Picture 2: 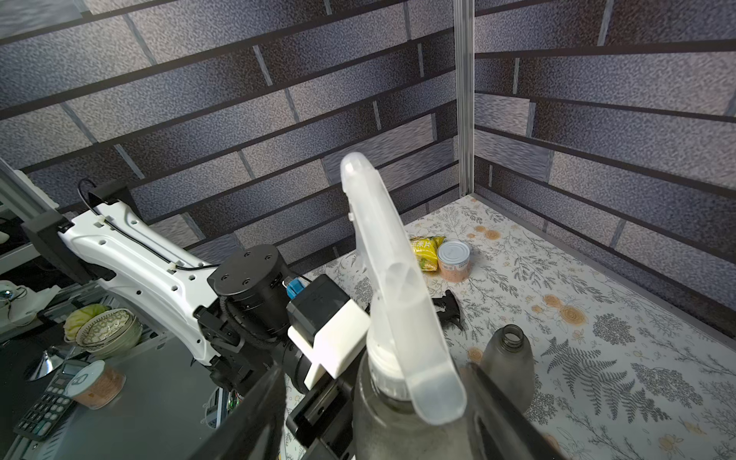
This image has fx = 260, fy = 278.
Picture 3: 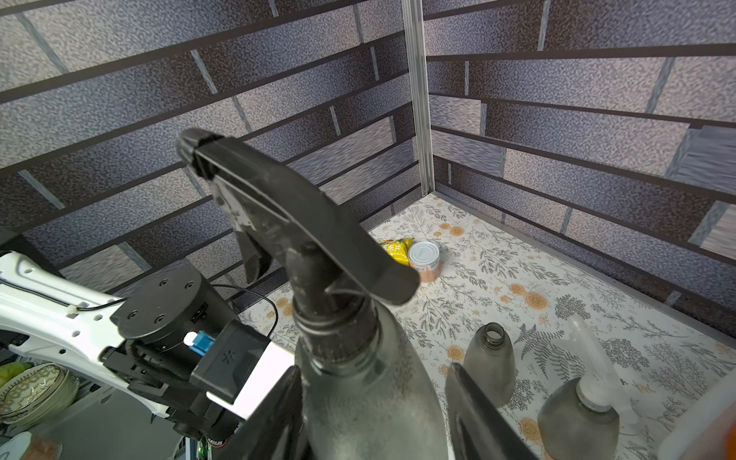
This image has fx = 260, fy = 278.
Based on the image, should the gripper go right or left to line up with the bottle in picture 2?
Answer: Right
